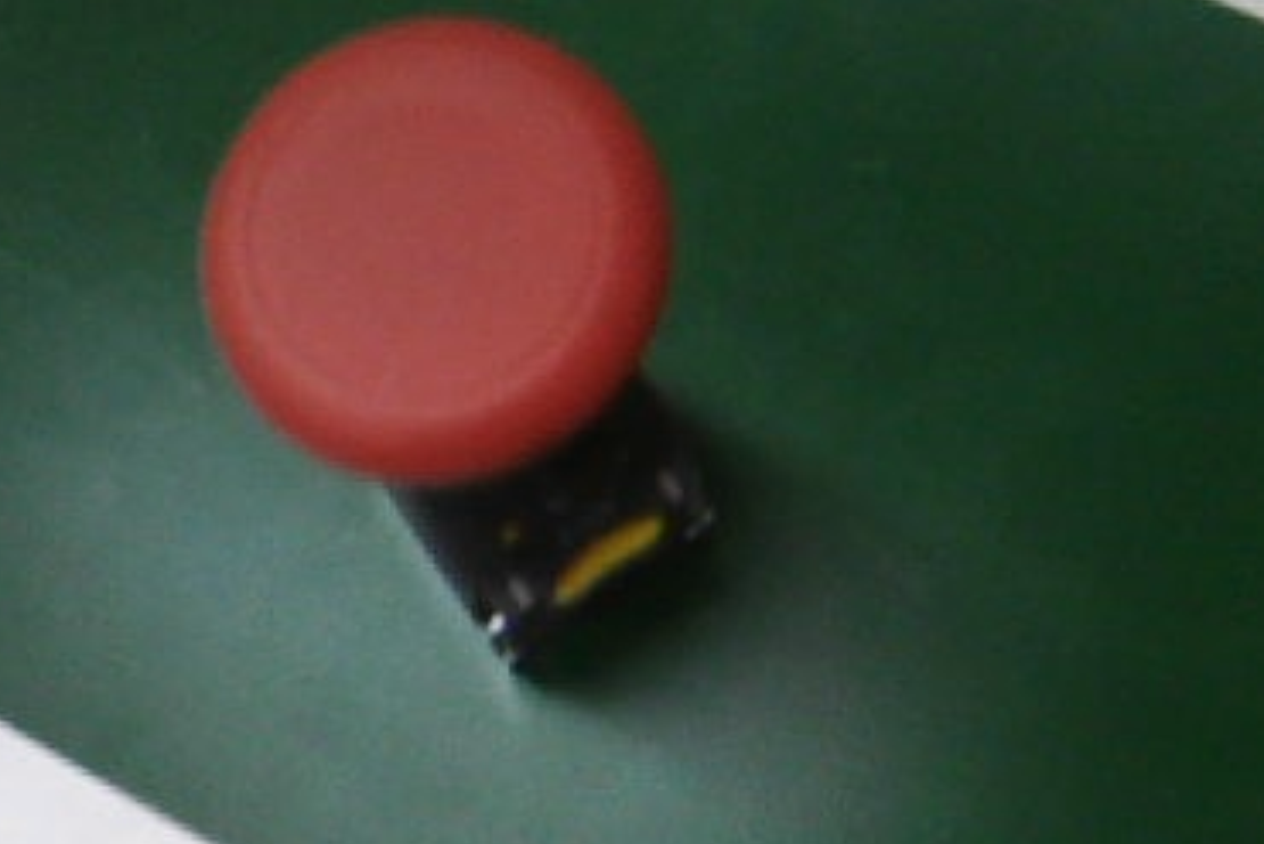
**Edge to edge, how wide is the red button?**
~37 mm

